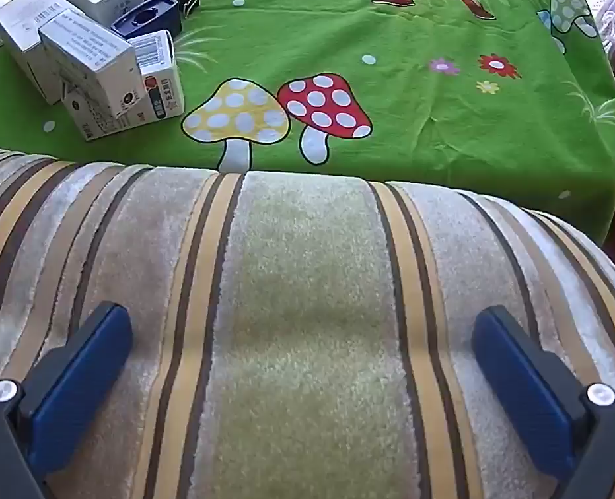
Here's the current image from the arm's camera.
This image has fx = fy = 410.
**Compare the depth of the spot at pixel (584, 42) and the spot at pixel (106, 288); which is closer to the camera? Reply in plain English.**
The spot at pixel (584, 42) and the spot at pixel (106, 288) differ in depth, and the closer of them is the spot at pixel (106, 288).

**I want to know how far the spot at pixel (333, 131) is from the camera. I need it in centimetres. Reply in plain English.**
The spot at pixel (333, 131) appears at a camera distance of 23.4 cm.

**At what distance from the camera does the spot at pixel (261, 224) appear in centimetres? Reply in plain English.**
The distance from the camera to the spot at pixel (261, 224) is 13.7 cm.

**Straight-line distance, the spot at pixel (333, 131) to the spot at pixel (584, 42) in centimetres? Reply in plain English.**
The direct distance between the spot at pixel (333, 131) and the spot at pixel (584, 42) works out to 26.1 cm.

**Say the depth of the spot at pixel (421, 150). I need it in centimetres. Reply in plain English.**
The depth of the spot at pixel (421, 150) is 23.1 cm.

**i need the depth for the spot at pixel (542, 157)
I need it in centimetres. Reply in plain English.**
As far as I can tell, the spot at pixel (542, 157) is 23.5 cm from the camera.

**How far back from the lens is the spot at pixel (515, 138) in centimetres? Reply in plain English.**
The spot at pixel (515, 138) appears at a camera distance of 24.0 cm.

